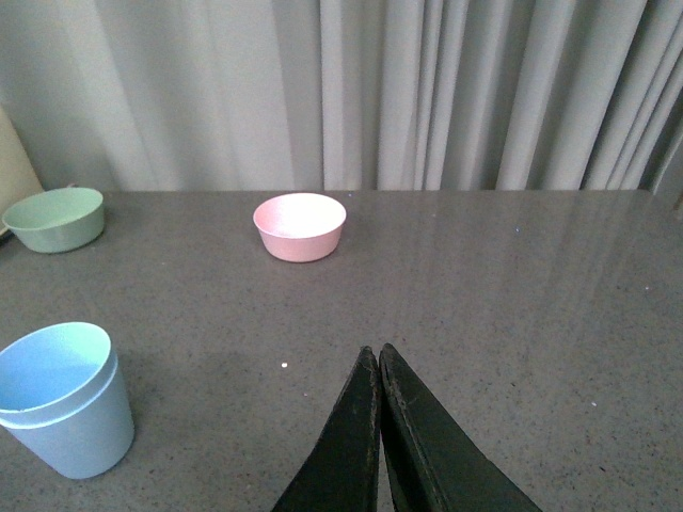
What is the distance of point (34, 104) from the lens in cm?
63.7

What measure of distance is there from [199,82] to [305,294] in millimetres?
375

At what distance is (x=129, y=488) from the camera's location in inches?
11.71

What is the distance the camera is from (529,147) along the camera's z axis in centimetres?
66.9

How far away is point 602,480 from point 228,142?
0.629m

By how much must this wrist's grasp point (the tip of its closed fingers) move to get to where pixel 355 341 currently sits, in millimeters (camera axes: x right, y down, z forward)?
(6, 57, 317)

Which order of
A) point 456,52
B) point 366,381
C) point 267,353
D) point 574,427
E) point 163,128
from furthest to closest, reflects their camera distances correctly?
1. point 163,128
2. point 456,52
3. point 267,353
4. point 574,427
5. point 366,381

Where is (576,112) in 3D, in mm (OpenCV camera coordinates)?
(355, -225, 636)

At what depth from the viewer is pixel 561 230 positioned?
603mm

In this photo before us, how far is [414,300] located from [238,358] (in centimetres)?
19.8

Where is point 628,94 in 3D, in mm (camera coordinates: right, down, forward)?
(412, -241, 606)

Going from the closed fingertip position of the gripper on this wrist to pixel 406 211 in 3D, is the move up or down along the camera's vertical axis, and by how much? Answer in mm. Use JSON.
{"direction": "up", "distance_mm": 98}

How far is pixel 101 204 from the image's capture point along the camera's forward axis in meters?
0.578

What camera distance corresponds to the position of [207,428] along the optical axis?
338mm

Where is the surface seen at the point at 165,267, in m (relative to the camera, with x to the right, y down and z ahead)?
(-0.218, 0.007, 0.526)

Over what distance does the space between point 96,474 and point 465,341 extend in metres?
0.329

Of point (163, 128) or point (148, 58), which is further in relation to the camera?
point (163, 128)

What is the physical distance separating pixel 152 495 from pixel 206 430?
0.187 feet

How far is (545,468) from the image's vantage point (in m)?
0.311

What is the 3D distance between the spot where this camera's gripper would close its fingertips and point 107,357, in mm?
241

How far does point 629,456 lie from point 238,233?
49.0 cm

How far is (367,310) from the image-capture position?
45.6 centimetres

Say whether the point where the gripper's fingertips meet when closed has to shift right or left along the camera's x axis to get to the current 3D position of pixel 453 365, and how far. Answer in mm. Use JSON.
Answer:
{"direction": "right", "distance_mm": 95}

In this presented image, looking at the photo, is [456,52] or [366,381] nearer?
[366,381]

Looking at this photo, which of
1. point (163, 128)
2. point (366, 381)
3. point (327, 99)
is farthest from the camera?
point (163, 128)

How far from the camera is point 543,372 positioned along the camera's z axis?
1.267ft

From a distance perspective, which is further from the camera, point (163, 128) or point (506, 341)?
point (163, 128)
